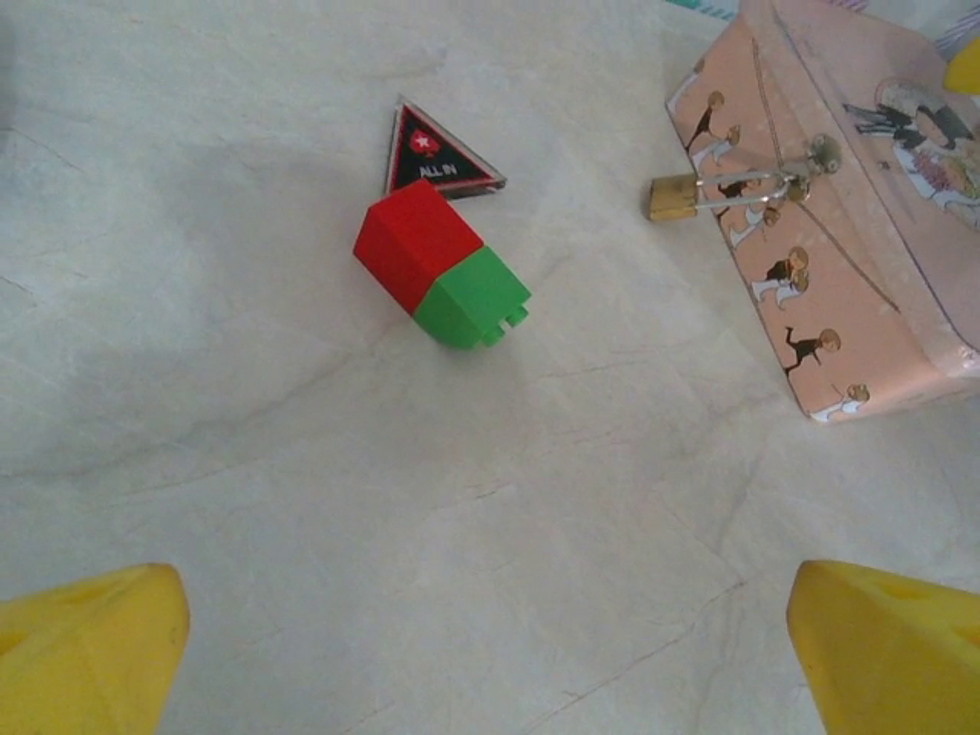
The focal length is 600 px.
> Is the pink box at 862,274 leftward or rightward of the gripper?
Right.
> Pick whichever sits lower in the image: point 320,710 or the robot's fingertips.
Point 320,710.
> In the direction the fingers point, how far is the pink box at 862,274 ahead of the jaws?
8.4 inches.
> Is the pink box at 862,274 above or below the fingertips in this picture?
Above.
